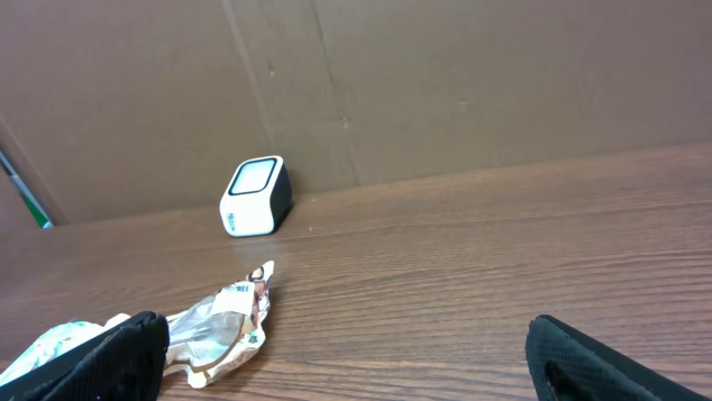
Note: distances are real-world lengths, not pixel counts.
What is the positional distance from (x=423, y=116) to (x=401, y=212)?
0.17m

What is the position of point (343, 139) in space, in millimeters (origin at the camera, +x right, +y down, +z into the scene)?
(-22, -106, 635)

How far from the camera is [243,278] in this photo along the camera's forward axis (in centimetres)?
47.8

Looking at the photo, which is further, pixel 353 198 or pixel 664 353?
pixel 353 198

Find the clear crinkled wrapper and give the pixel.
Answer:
(222, 318)

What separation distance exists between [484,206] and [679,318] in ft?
0.81

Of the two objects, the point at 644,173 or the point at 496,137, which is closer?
the point at 644,173

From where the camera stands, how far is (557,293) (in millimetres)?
334

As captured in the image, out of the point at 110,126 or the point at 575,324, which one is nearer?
the point at 575,324

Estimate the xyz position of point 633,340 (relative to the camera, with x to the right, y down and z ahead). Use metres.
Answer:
(0.212, 0.107, 0.276)

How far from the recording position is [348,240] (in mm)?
503

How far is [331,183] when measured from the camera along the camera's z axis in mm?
681

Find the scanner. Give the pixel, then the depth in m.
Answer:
(256, 197), 0.558 m

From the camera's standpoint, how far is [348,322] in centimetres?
36.3

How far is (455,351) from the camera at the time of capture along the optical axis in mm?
305

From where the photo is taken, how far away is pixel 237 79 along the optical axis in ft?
2.04

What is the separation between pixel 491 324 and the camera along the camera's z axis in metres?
0.32

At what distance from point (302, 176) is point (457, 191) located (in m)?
0.29

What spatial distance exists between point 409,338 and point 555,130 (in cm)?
41.4
